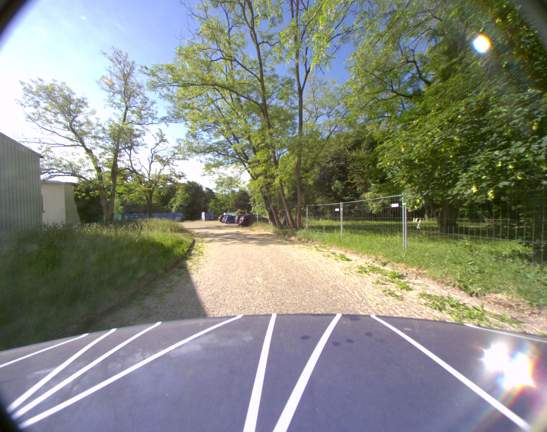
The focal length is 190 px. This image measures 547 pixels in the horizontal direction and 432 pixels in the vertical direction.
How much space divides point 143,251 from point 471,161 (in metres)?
8.14

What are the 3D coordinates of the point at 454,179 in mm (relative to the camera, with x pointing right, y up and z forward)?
(3340, 720, 3569)

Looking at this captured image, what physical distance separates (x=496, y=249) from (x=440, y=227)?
4677mm

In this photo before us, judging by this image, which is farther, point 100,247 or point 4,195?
point 4,195

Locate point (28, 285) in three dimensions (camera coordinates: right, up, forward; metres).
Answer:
(-3.68, -1.01, 2.88)

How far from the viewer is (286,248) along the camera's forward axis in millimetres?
9069

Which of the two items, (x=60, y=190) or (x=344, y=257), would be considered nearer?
(x=344, y=257)

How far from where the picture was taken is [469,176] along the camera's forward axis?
134 inches

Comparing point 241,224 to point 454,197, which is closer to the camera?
point 454,197

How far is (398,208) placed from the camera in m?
5.92

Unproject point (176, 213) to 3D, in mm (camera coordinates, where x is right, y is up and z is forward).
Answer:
(-25816, 1092, 50823)

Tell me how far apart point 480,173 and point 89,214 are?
27.6m

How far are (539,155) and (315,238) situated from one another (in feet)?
26.4

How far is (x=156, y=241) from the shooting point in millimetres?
8301

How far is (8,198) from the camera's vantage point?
23.4ft

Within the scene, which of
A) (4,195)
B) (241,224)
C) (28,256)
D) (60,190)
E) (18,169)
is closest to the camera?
(28,256)

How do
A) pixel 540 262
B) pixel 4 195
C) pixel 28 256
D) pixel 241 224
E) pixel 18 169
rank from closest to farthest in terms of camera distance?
1. pixel 28 256
2. pixel 540 262
3. pixel 4 195
4. pixel 18 169
5. pixel 241 224

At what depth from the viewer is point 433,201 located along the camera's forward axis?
402 centimetres

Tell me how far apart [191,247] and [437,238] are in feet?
43.6

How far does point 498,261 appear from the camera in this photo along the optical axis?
4.93 meters

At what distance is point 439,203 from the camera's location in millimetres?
4063

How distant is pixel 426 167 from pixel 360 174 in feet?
93.0

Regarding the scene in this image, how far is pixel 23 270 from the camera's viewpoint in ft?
9.53
